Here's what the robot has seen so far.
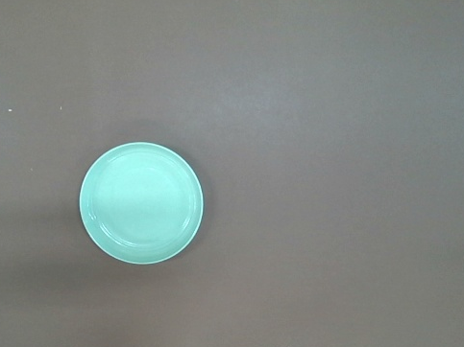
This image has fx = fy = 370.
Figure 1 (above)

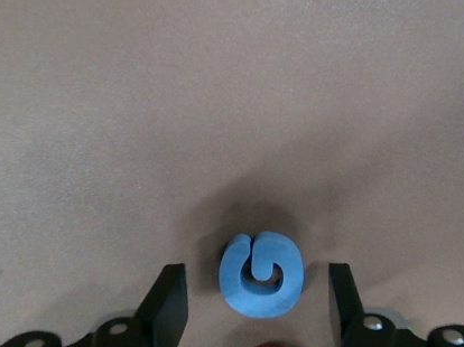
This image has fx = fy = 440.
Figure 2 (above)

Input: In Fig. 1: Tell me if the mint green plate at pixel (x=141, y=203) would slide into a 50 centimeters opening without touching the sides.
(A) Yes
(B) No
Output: A
